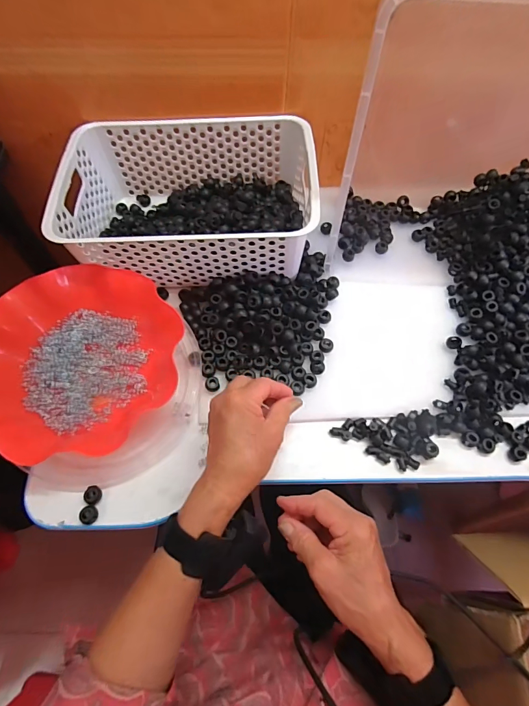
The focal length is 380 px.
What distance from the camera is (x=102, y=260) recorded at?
449mm

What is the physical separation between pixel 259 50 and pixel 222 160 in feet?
0.459

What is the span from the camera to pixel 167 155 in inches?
20.87

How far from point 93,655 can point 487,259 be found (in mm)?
601

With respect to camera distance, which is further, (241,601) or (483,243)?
(483,243)

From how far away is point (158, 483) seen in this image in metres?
0.409

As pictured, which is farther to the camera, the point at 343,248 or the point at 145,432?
the point at 343,248

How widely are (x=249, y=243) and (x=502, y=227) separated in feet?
1.136

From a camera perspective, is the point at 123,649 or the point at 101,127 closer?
the point at 123,649

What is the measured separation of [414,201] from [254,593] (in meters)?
0.589

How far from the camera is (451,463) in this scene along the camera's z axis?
41.9 centimetres

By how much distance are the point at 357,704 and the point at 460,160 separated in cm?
64.9

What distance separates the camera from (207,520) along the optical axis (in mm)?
308

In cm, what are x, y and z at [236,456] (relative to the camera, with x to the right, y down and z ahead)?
(-2.4, 8.8, 31.8)

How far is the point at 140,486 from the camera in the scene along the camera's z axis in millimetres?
406

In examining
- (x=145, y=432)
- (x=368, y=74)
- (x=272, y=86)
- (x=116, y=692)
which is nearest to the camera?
(x=116, y=692)

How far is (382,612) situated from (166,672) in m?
0.176

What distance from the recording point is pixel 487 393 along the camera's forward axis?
0.423m

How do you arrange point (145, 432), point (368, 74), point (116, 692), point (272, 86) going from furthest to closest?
1. point (272, 86)
2. point (145, 432)
3. point (368, 74)
4. point (116, 692)

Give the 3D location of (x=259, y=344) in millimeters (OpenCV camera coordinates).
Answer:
(-6, -11, 452)

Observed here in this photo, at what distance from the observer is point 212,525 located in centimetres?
30.9

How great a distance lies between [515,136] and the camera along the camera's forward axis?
1.668 ft

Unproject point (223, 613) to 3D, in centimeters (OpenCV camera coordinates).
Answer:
(-4.9, 30.9, 44.5)
